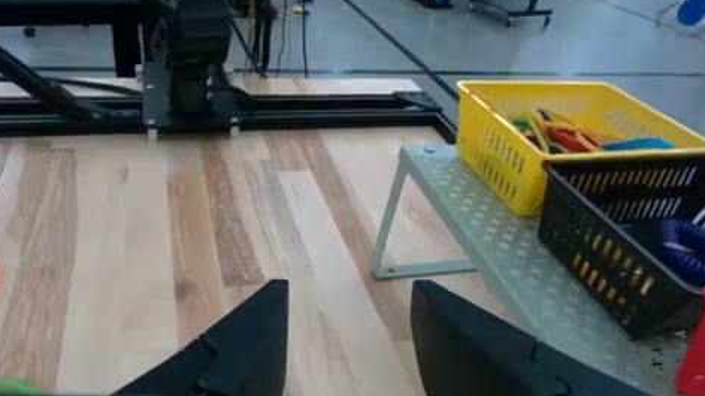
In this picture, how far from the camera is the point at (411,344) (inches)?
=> 16.4 inches, roughly.
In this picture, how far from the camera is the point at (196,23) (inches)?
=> 21.6 inches, roughly.
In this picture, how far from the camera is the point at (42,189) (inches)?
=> 19.5 inches, roughly.
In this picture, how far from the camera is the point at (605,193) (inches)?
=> 13.3 inches, roughly.
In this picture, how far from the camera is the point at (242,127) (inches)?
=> 26.3 inches, roughly.
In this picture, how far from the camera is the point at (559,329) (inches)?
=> 10.6 inches, roughly.
